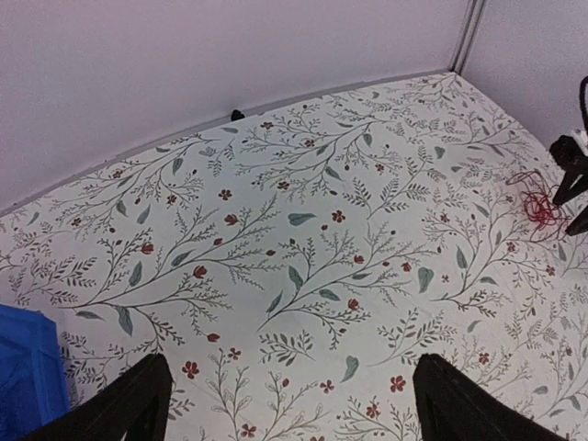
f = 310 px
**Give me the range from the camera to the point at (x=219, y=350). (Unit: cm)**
27.7

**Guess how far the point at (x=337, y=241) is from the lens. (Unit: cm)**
35.2

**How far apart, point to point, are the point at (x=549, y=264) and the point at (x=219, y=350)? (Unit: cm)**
43.9

